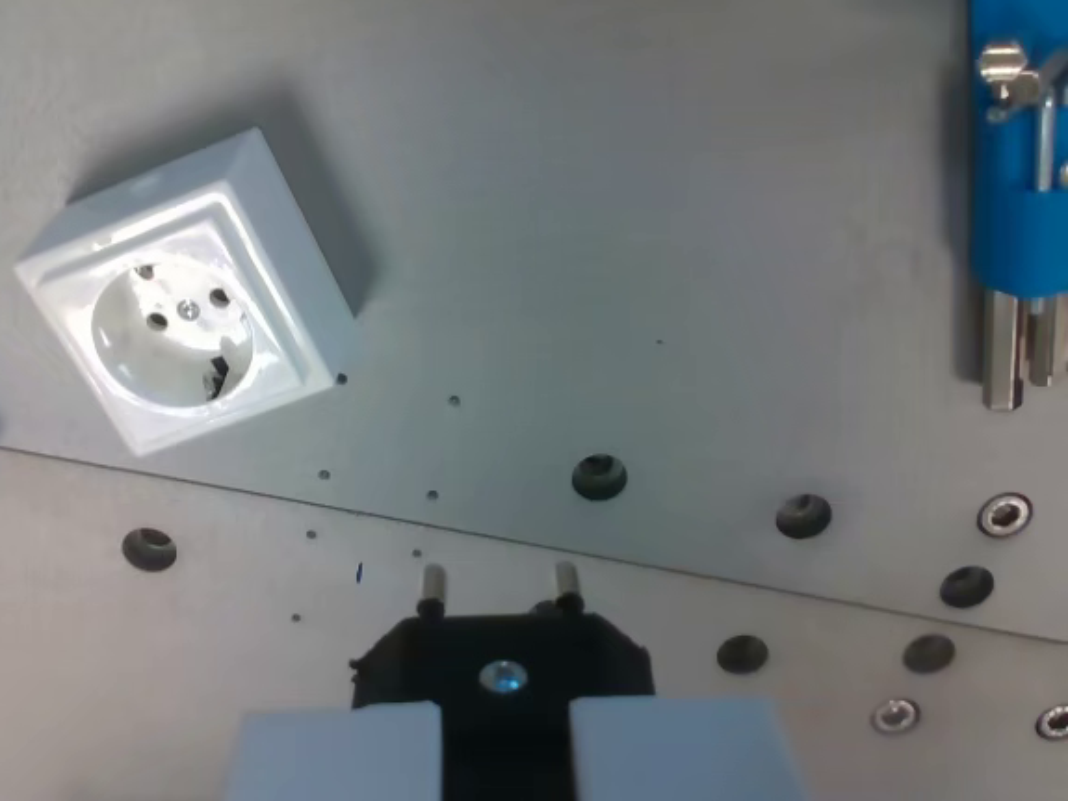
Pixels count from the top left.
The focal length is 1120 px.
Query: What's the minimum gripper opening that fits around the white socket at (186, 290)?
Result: 7.4 cm.
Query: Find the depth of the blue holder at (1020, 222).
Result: 30.9 cm.
